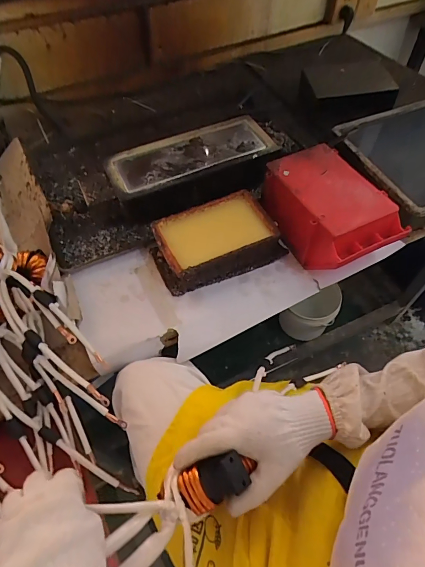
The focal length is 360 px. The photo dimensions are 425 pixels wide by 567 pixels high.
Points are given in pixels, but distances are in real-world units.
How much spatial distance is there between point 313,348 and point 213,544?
951 mm

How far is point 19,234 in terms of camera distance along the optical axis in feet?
2.530

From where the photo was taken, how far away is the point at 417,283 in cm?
129.4

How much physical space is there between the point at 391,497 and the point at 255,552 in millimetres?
218

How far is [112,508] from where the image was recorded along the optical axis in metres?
0.350

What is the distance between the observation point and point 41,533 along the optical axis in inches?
11.07

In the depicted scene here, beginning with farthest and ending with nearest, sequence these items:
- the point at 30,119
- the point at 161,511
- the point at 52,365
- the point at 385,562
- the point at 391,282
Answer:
the point at 391,282 > the point at 30,119 > the point at 52,365 > the point at 161,511 > the point at 385,562

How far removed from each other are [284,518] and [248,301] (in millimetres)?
323

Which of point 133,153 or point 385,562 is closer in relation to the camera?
point 385,562

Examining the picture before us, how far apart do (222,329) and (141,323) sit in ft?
0.449

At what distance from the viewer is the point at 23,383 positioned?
553 millimetres

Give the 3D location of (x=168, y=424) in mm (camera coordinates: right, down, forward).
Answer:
(-61, 195, 497)

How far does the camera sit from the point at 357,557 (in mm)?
240

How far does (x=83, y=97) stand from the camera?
1049 millimetres

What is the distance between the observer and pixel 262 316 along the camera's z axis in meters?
0.609

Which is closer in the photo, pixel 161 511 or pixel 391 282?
pixel 161 511

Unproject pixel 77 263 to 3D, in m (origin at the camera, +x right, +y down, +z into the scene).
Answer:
(-0.259, -0.038, 0.690)

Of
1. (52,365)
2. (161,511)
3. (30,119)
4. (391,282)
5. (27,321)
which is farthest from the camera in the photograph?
(391,282)

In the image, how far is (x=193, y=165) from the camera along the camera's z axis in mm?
718

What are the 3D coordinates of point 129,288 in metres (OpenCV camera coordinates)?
(-0.150, 0.008, 0.644)

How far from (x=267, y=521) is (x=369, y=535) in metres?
0.187

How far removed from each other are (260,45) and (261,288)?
1093 mm
